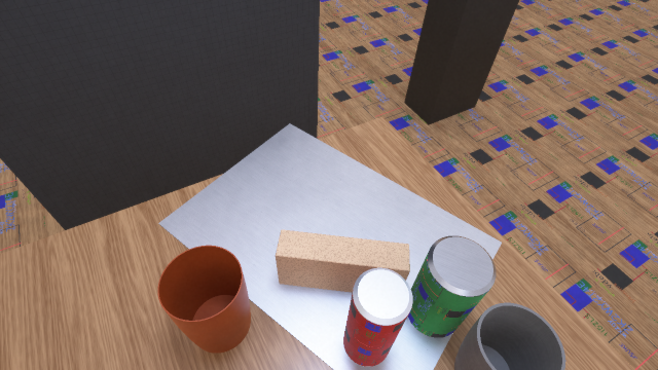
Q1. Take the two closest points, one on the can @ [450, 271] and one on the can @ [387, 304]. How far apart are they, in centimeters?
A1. 3.1 cm.

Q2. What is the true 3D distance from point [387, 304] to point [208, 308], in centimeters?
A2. 23.6 cm.

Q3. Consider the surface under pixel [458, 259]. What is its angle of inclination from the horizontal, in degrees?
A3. 0°.

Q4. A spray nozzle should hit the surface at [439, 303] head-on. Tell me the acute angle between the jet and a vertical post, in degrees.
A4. 90°.

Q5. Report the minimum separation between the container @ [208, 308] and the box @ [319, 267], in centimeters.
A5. 4.1 cm.

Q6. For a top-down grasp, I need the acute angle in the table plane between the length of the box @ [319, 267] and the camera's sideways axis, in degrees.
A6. 6°.

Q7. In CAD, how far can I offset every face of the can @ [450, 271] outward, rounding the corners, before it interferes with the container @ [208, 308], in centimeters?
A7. 18.0 cm.

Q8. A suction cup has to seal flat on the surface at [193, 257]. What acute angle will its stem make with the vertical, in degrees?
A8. 90°.

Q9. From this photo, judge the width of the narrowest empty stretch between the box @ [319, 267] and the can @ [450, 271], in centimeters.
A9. 0.9 cm.

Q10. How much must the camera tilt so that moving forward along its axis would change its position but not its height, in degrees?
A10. 50°.

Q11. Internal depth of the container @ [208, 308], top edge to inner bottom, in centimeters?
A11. 10.6 cm.

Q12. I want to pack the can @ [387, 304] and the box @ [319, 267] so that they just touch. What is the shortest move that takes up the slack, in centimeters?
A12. 3.2 cm.

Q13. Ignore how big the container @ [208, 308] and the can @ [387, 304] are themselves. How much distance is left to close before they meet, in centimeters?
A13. 10.4 cm.

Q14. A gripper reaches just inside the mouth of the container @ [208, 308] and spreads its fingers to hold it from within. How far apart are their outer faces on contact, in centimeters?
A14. 7.6 cm.

